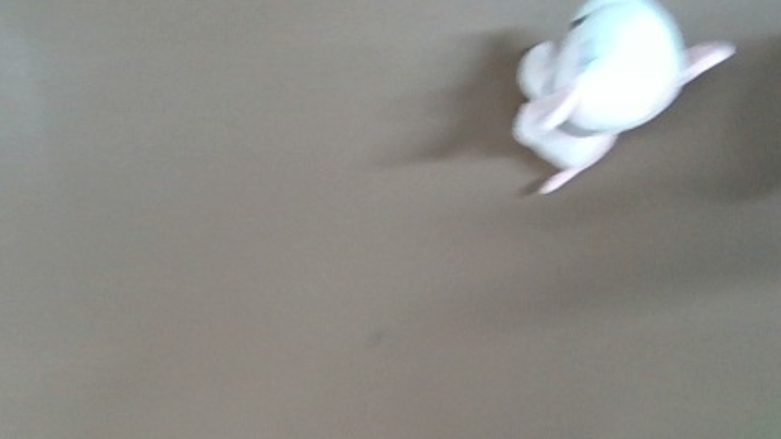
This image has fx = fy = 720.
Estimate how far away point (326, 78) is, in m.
0.664
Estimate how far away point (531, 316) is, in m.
0.746
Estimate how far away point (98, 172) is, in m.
0.655
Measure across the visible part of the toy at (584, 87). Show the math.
Real size ≈ 16.7 cm
Edges: (519, 140), (671, 18)
Apparent size = √((671 − 519)² + (140 − 18)²) = 195 px
